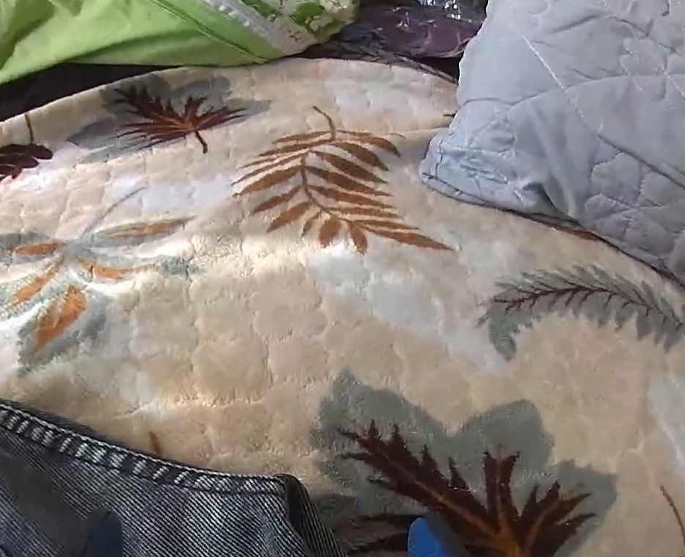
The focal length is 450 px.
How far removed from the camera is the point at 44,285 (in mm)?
230

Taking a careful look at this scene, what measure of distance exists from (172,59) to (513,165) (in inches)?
11.83

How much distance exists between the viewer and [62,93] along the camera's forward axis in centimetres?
33.8

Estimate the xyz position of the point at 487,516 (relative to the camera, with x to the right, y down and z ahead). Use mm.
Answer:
(65, 95, 164)

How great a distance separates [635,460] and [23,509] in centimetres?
28.0

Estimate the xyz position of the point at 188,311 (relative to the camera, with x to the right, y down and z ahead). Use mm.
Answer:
(-78, 15, 219)

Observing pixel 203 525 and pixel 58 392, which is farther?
pixel 58 392

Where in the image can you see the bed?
(252, 330)

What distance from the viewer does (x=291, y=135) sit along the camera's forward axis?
344 millimetres

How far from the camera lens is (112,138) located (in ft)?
1.150

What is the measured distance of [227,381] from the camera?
0.194 meters

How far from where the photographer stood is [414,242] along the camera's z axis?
0.902 feet

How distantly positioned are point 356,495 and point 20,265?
250 millimetres

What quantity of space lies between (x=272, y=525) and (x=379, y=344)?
0.111 metres

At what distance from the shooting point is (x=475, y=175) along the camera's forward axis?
0.313 metres

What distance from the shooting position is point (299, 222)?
0.274 meters

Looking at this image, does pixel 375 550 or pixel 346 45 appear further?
pixel 346 45

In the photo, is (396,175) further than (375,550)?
Yes
